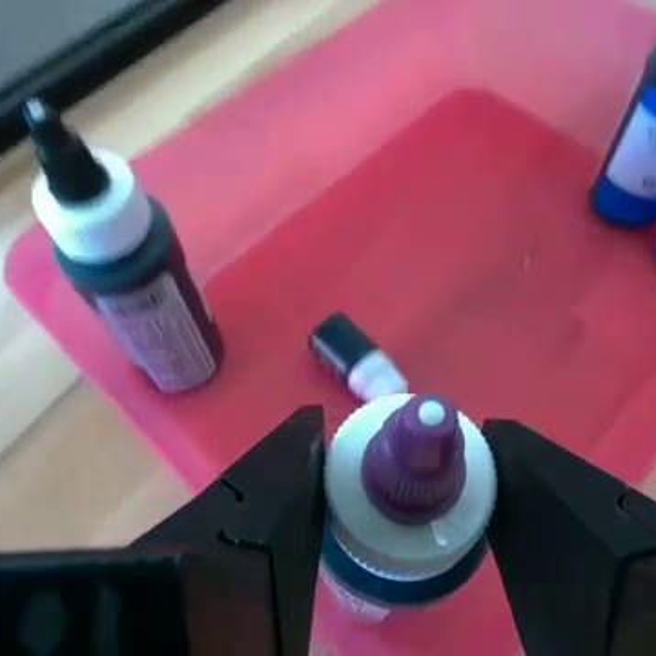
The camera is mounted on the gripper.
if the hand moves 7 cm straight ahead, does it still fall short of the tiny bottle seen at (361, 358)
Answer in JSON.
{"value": true}
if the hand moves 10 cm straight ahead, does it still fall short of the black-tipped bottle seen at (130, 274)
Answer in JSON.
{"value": false}
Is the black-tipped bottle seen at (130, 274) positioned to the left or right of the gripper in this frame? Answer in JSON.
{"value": "left"}
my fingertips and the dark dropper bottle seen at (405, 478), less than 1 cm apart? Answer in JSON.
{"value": false}
